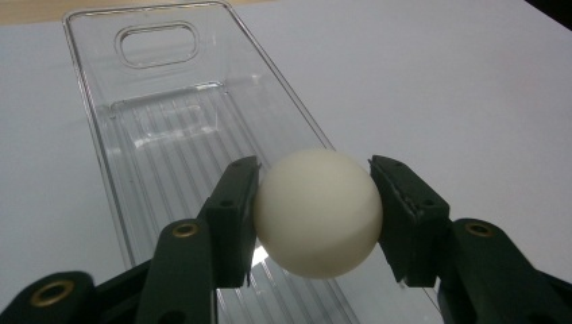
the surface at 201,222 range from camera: 7.1 cm
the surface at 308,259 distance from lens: 7.7 cm
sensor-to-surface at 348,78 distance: 30.1 cm
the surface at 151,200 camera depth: 19.2 cm
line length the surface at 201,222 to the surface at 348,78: 26.5 cm
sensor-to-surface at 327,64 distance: 30.7 cm
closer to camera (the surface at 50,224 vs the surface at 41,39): the surface at 50,224
